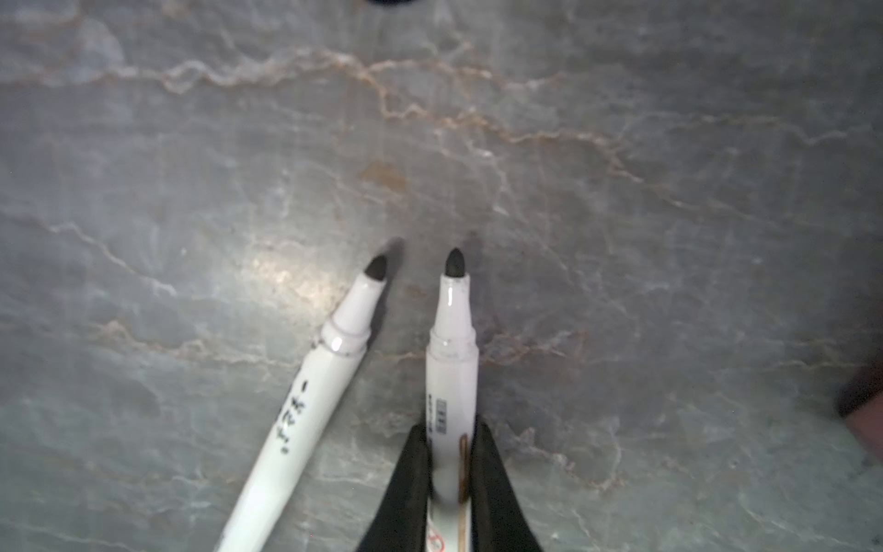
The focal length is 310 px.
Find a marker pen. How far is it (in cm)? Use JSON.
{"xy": [329, 365], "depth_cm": 7.6}
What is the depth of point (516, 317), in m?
0.09
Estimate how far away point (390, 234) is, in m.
0.08
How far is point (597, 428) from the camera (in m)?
0.10
